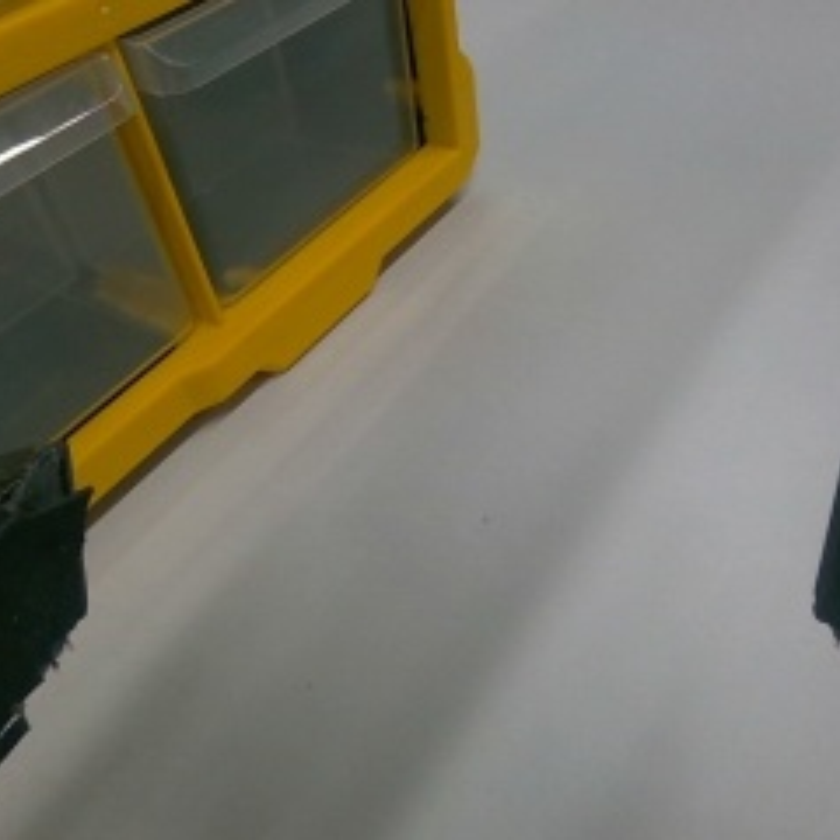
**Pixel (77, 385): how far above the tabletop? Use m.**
Approximately 0.035 m.

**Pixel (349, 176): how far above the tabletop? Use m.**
Approximately 0.035 m.

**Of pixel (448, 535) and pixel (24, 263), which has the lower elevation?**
Pixel (448, 535).

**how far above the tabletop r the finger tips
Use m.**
Approximately 0.074 m.

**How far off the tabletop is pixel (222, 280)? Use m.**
Approximately 0.035 m.

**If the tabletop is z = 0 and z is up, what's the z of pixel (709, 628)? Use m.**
Approximately 0.000 m.

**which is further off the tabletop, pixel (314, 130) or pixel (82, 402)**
Pixel (314, 130).

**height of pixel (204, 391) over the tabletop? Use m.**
Approximately 0.016 m.

